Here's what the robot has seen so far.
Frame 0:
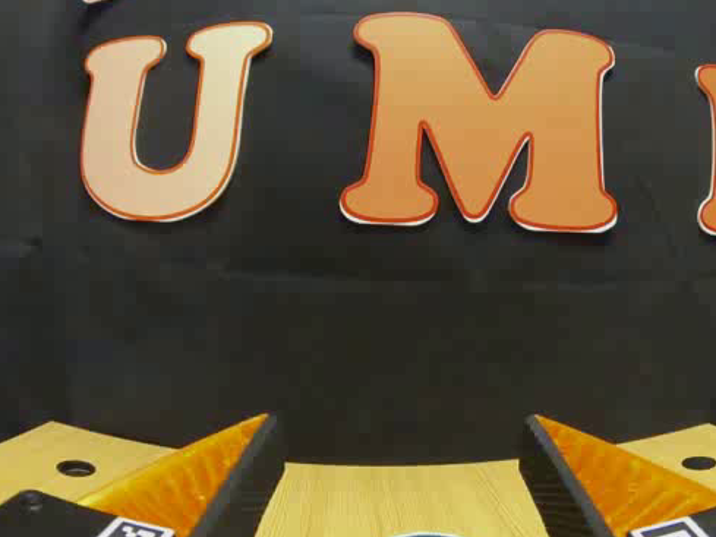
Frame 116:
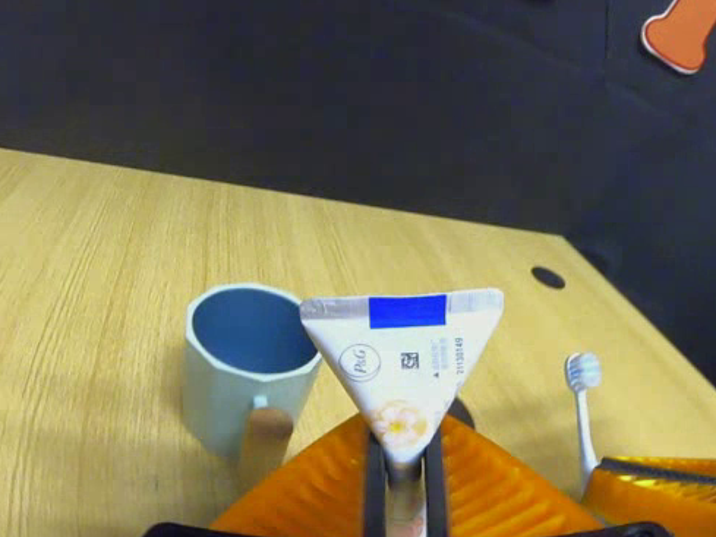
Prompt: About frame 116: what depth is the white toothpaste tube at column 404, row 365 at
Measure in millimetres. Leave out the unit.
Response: 123

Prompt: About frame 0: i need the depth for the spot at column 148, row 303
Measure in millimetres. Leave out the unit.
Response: 616

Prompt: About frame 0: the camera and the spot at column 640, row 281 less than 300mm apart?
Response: Nope

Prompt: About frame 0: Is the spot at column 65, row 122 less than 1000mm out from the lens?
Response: Yep

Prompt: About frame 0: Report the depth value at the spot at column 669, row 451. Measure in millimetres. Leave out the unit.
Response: 503

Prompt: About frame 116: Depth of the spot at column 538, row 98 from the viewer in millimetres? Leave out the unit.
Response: 570

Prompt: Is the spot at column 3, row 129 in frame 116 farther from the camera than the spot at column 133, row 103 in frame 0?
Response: Nope

